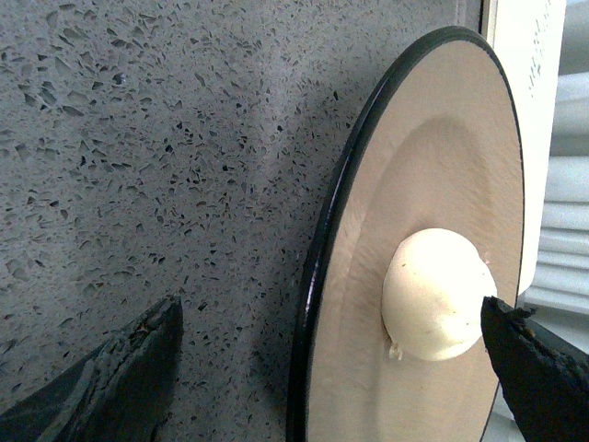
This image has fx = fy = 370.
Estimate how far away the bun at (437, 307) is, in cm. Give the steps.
Physical size: about 5.5 cm
Edge pixels: (434, 361), (443, 229)
Apparent size = sqrt((443 - 434)^2 + (361 - 229)^2) = 132 px
Depth = focal length * physical size / apparent size = 370 * 5.5 / 132 = 15.4 cm
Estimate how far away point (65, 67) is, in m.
0.09
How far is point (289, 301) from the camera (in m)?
0.15
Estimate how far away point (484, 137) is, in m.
0.18
